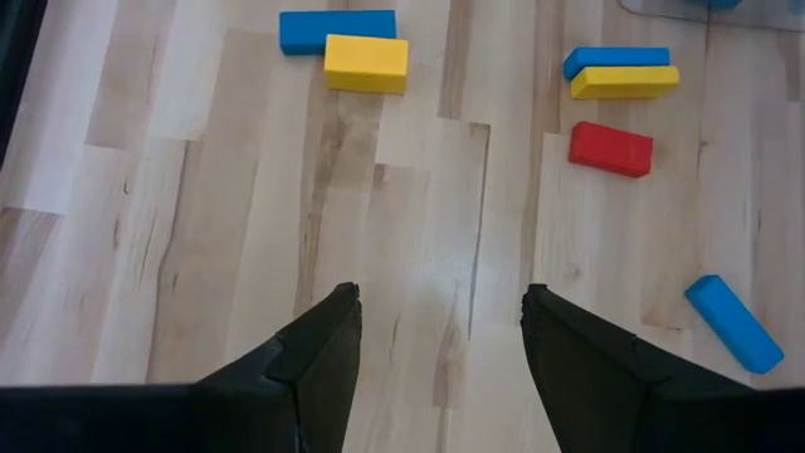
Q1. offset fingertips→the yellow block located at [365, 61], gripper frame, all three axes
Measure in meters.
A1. Estimate: 0.04 m left, 0.07 m up and 0.22 m forward.

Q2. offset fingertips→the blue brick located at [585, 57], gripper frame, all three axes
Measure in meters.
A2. Estimate: 0.13 m right, 0.07 m up and 0.25 m forward.

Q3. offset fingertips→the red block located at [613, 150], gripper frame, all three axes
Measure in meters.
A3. Estimate: 0.15 m right, 0.01 m up and 0.22 m forward.

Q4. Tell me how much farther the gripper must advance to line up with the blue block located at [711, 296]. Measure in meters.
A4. Looks like 0.17 m.

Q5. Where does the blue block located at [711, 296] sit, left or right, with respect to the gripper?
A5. For the blue block located at [711, 296], it's right.

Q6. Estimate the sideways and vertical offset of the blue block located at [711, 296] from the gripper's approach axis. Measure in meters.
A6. The alignment correction needed for the blue block located at [711, 296] in the gripper's frame is 0.22 m right and 0.10 m down.

